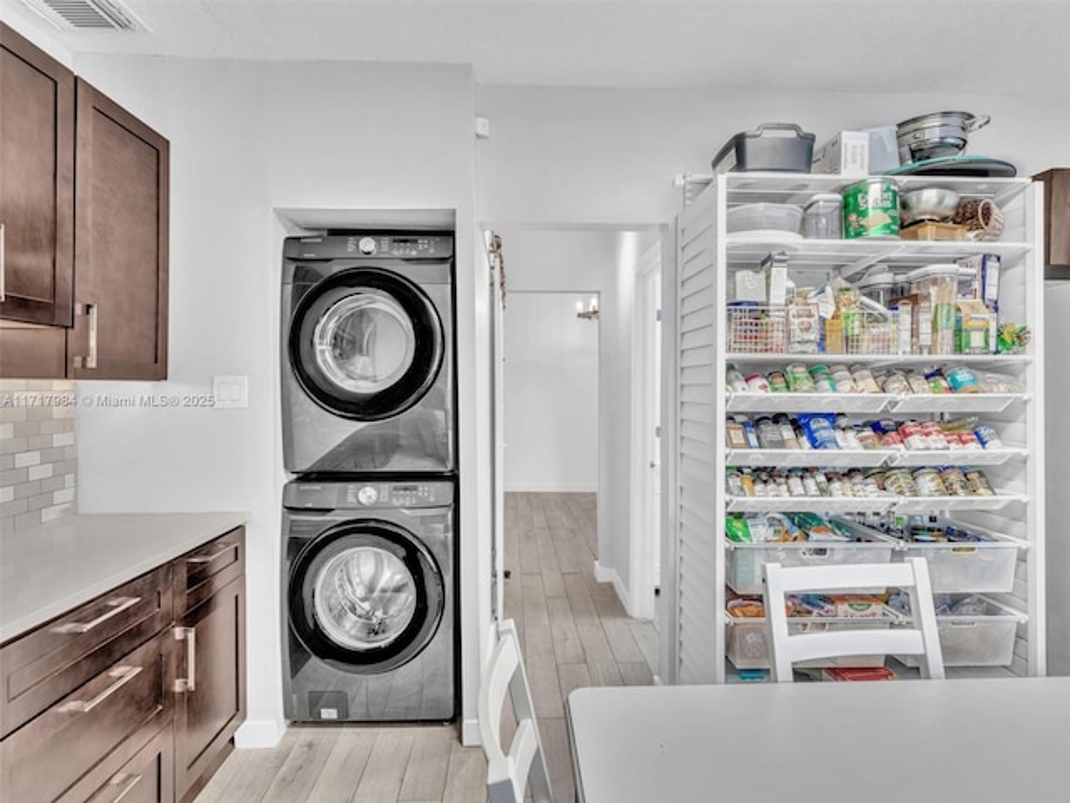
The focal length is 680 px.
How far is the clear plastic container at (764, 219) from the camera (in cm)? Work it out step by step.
Endpoints: (726, 217), (802, 217)
Physical size ≈ 26.7 cm
Size in the image = 802 − 726 = 76 px
Distance = focal length × physical size ÷ size in the image = 680 × 26.7 ÷ 76 = 238.9 cm
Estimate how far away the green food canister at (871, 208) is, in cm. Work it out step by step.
Endpoints: (871, 177), (871, 238)
Physical size ≈ 20.6 cm
Size in the image = 238 − 177 = 61 px
Distance = focal length × physical size ÷ size in the image = 680 × 20.6 ÷ 61 = 229.6 cm
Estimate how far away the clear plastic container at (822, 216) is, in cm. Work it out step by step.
Endpoints: (822, 193), (822, 239)
Physical size ≈ 16.5 cm
Size in the image = 239 − 193 = 46 px
Distance = focal length × physical size ÷ size in the image = 680 × 16.5 ÷ 46 = 243.9 cm
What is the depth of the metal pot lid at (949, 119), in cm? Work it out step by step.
Endpoints: (897, 123), (990, 122)
Physical size ≈ 33.0 cm
Size in the image = √((990 − 897)² + (123 − 122)²) = 93 px
Distance = focal length × physical size ÷ size in the image = 680 × 33.0 ÷ 93 = 241.3 cm
